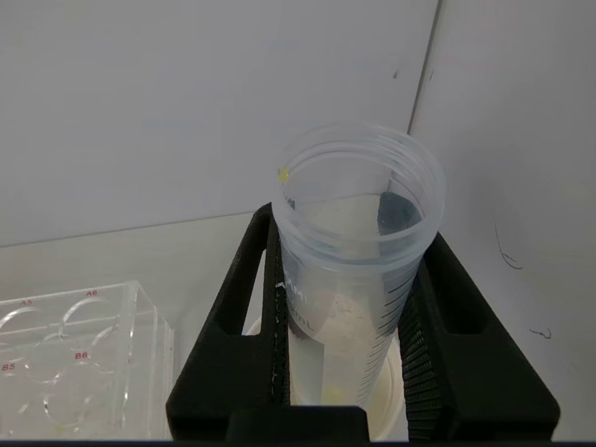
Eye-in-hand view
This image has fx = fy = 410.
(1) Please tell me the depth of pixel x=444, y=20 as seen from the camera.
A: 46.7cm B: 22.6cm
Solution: B
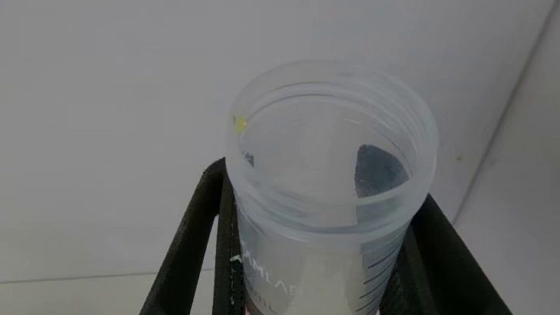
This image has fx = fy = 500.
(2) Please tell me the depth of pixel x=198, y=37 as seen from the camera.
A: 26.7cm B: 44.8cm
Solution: A
